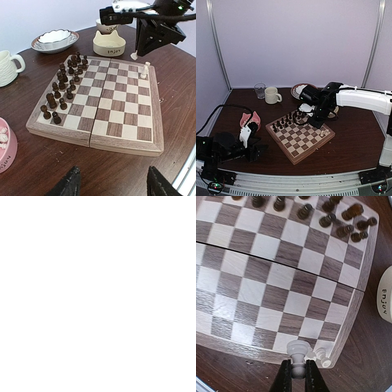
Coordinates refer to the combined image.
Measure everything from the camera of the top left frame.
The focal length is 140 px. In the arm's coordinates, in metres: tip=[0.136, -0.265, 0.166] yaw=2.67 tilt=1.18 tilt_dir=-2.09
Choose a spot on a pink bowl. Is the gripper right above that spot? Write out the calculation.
Pink bowl: pixel (7, 161)
Spot straight below the gripper: (104, 192)
Error right in the picture ~ -0.195 m
Error up in the picture ~ 0.024 m
Picture right, in the arm's axes = (cos(yaw), sin(yaw)) = (cos(2.67), sin(2.67)) = (-0.891, 0.454)
Picture up, in the arm's axes = (-sin(yaw), cos(yaw)) = (-0.454, -0.891)
Move = error right * picture right + error up * picture up = -0.195 * (-0.891, 0.454) + 0.024 * (-0.454, -0.891) = (0.163, -0.110) m
Target = tip + move = (0.136, -0.265) + (0.163, -0.110) = (0.299, -0.375) m
Length of the move = sqrt(0.163**2 + (-0.110)**2) = 0.197 m
Lined up (within 0.02 m)? 0.197 >= 0.02, so no
